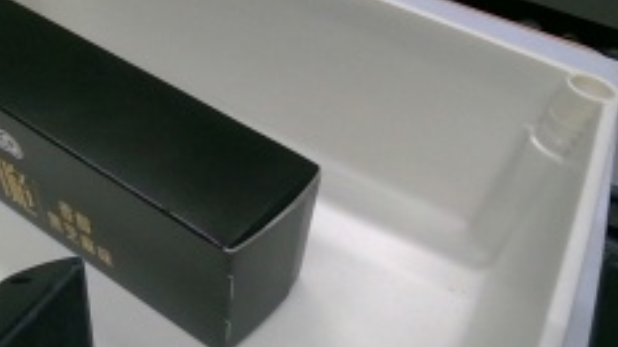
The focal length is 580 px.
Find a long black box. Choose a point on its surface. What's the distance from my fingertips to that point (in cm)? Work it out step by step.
Where the fingertips would meet: at (333, 274), depth ≈ 11.2 cm
Long black box: at (171, 194), depth ≈ 16.6 cm
Ahead = object depth − fingertip depth = 16.6 − 11.2 = 5.4 cm
Right of the fingertips ≈ -4.2 cm
Down from the fingertips ≈ -2.0 cm
Total distance = √(ahead² + right² + down²) = √(5.4² + (-4.2)² + (-2.0)²) = 7.1 cm
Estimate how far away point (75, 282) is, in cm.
8.5
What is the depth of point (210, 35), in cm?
26.9
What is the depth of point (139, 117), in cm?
18.7
